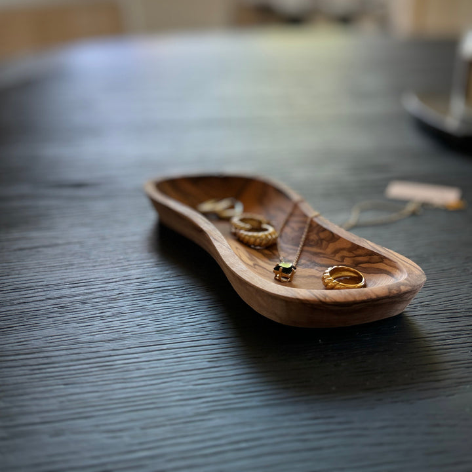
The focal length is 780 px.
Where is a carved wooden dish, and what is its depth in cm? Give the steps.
Pixel: (312, 261)
Endpoints: (145, 187), (404, 307)
Size in pixels = √((404 − 145)² + (307 − 187)²) = 285 px
True size ≈ 14.9 cm
Depth = focal length × true size ÷ size in pixels = 780 × 14.9 ÷ 285 = 40.8 cm
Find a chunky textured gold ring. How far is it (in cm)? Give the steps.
Pixel: (342, 278)
Endpoints: (321, 276), (364, 279)
Size in pixels = √((364 − 321)² + (279 − 276)²) = 43 px
True size ≈ 2.2 cm
Depth = focal length × true size ÷ size in pixels = 780 × 2.2 ÷ 43 = 39.9 cm
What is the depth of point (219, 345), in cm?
37.4
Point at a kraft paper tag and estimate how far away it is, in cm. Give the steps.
Pixel: (424, 193)
Endpoints: (385, 189), (460, 197)
Size in pixels = √((460 − 385)² + (197 − 189)²) = 75 px
True size ≈ 5.2 cm
Depth = focal length × true size ÷ size in pixels = 780 × 5.2 ÷ 75 = 54.1 cm
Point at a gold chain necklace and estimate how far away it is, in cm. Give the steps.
Pixel: (290, 267)
Endpoints: (281, 281), (299, 202)
Size in pixels = √((299 − 281)² + (281 − 202)²) = 81 px
True size ≈ 4.1 cm
Depth = focal length × true size ÷ size in pixels = 780 × 4.1 ÷ 81 = 39.5 cm
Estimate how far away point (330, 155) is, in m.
0.63
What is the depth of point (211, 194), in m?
0.49
